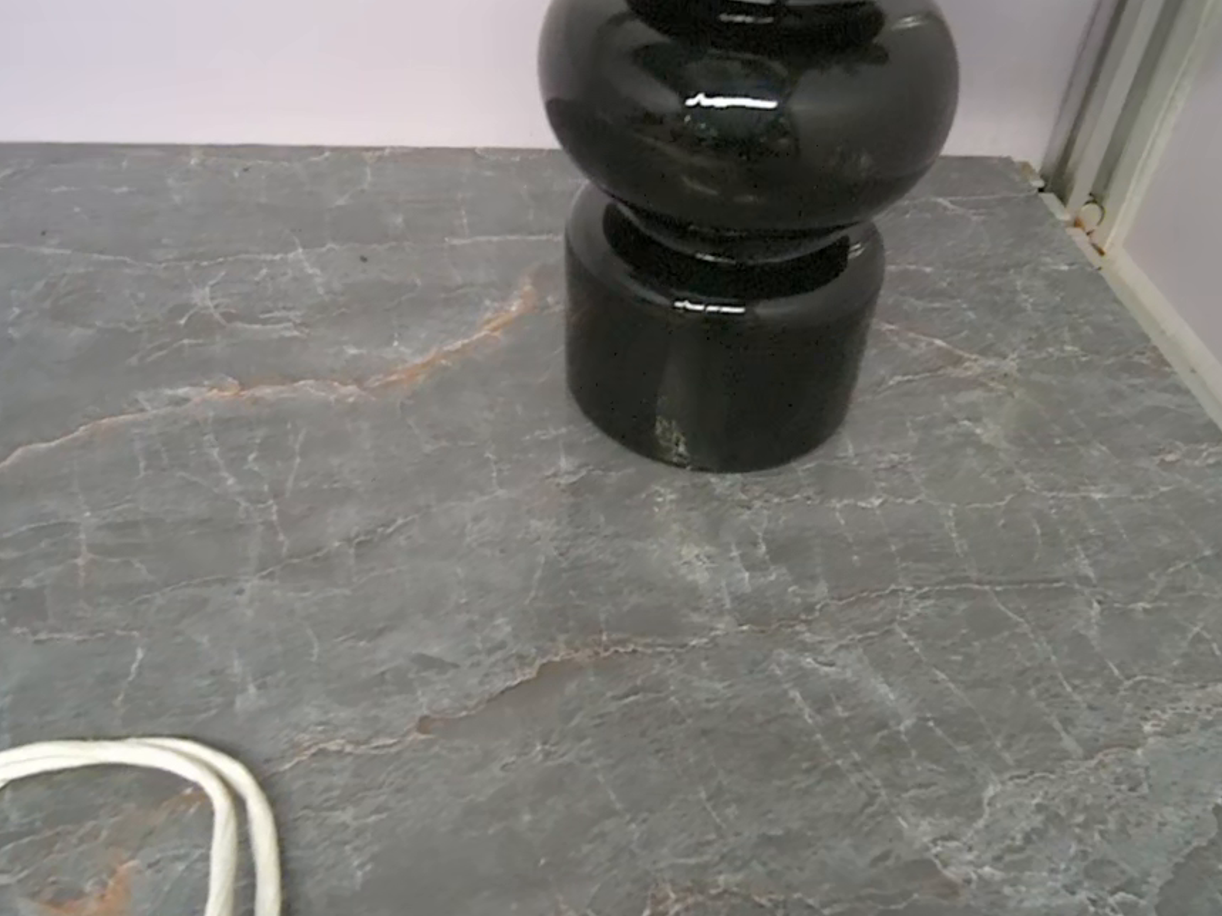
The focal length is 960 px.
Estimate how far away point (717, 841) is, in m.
0.202
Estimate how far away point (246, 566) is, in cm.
24.4
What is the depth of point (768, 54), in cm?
20.2
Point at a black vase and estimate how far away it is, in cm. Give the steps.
Location: (740, 49)
Edges: (541, 73), (951, 120)
Span in the image = √((951 − 541)² + (120 − 73)²) = 413 px
Actual span ≈ 9.1 cm
Depth = focal length × actual span / span in the image = 960 × 9.1 / 413 = 21.2 cm
